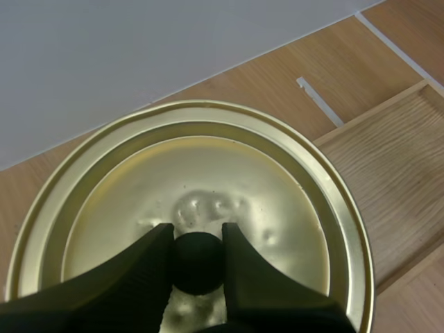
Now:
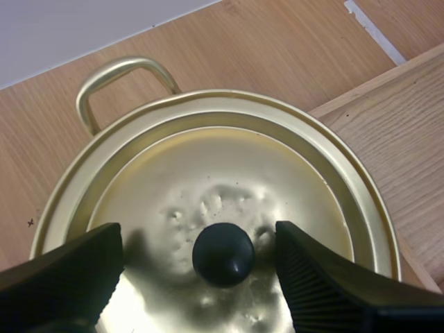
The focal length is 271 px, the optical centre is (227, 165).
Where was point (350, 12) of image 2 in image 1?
[301, 86]
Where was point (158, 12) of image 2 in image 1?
[154, 90]
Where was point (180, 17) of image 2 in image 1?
[170, 94]
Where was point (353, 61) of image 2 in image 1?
[303, 124]
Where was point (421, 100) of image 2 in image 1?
[354, 154]
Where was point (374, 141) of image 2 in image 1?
hidden
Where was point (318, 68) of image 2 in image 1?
hidden
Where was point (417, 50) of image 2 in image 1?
[352, 114]
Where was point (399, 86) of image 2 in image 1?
[337, 143]
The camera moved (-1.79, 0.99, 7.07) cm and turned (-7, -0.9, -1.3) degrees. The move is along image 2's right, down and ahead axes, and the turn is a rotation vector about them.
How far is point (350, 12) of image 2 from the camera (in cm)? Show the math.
Match in image 1: (301, 86)
Lens distortion: small
Corrected for the turn = (301, 86) rotated by (7, 0.9, 1.3) degrees = (311, 50)
Parallax in x = 311 - 350 = -39 px
Pixels from centre = 311 - 227 = 84 px
Depth = (focal length · move right - pixels from centre · move ahead) / parallax = (271 · (-1.79) - 84 · 7.07) / (-39) = (-485.09 - 593.88) / (-39) = -1078.97 / (-39) = 27.7 cm
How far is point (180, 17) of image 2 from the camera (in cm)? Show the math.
Match in image 1: (170, 94)
Lens distortion: small
Corrected for the turn = (170, 94) rotated by (7, 0.9, 1.3) degrees = (174, 56)
Parallax in y = 56 - 17 = 39 px
Pixels from centre = 56 - 165 = -109 px
Depth = (focal length · move down - pixels from centre · move ahead) / parallax = (271 · 0.99 - (-109) · 7.07) / 39 = (268.29 - (-770.63)) / 39 = 1038.92 / 39 = 26.6 cm
